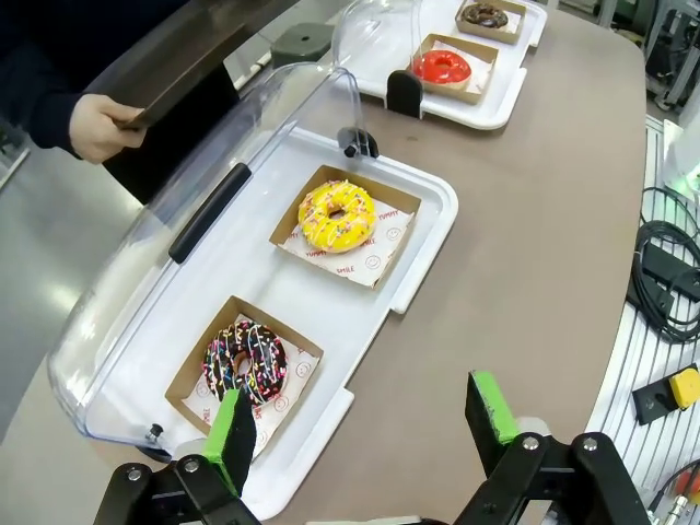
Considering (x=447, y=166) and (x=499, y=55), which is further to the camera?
(x=499, y=55)

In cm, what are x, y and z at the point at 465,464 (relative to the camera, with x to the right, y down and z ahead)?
(12.1, 20.5, 36.6)

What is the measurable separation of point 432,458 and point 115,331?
32.4 cm

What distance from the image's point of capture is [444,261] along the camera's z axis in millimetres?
464

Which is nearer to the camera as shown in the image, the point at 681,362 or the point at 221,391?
the point at 221,391

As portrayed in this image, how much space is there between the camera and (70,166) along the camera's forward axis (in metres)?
2.015

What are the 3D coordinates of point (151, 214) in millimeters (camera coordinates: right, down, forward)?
(-176, -46, 321)

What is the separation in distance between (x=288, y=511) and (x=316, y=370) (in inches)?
6.30

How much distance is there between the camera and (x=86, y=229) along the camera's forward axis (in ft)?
5.801

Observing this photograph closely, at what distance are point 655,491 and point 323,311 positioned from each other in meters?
0.596

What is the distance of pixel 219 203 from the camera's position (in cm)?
29.2

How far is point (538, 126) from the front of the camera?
0.541 meters

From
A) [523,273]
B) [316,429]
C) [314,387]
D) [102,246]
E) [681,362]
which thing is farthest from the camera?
[102,246]

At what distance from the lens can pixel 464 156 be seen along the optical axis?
20.74 inches

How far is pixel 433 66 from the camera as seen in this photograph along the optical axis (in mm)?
562

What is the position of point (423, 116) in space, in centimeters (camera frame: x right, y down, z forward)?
(11.4, -22.9, 56.7)

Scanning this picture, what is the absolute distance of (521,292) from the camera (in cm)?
43.7

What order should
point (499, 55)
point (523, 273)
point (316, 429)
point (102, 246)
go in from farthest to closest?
1. point (102, 246)
2. point (499, 55)
3. point (523, 273)
4. point (316, 429)

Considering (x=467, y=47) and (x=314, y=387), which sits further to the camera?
(x=467, y=47)

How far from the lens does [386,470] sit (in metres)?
0.372

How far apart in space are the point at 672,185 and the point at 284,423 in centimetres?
85.6

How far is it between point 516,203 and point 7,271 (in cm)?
260.3

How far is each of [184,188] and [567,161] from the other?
0.509m
